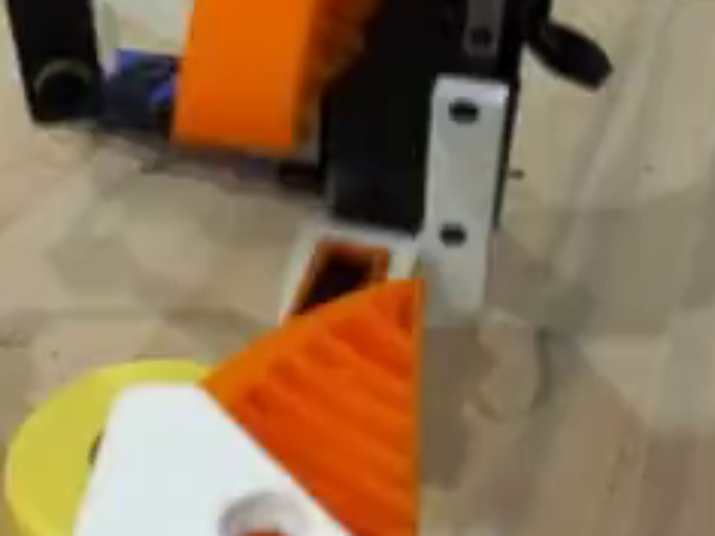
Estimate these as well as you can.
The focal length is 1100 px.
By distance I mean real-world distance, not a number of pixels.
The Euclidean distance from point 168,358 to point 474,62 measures 20.7cm.
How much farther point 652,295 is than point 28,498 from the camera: 11.8cm.
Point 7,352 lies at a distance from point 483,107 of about 23.7cm.
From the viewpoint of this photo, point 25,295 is 45.0cm away.
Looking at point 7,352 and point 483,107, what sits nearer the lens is point 483,107.
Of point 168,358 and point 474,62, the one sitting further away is point 168,358.
